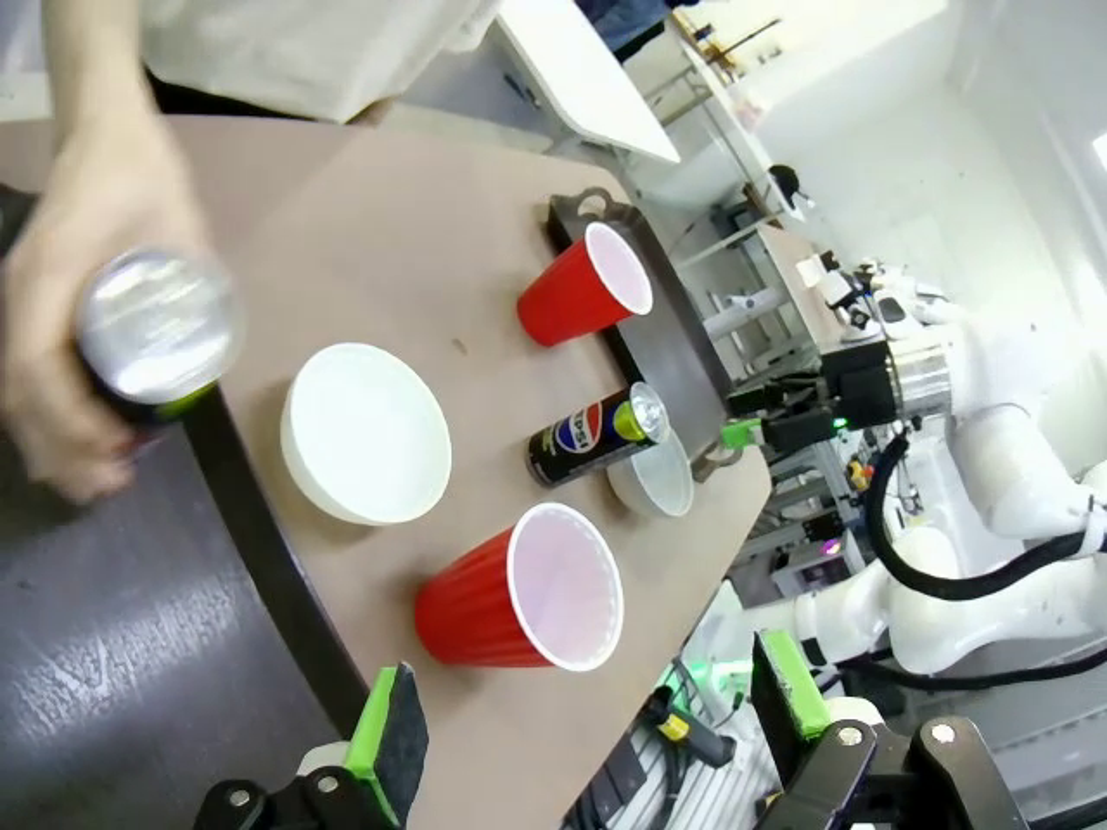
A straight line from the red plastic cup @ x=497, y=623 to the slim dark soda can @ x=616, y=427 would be 194 mm long.
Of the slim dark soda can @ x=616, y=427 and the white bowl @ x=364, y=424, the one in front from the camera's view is the white bowl.
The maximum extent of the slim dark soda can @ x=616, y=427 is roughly 120 mm.
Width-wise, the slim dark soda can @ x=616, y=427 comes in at 48 mm.
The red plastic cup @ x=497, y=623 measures 119 mm across.
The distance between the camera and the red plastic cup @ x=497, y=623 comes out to 327 mm.
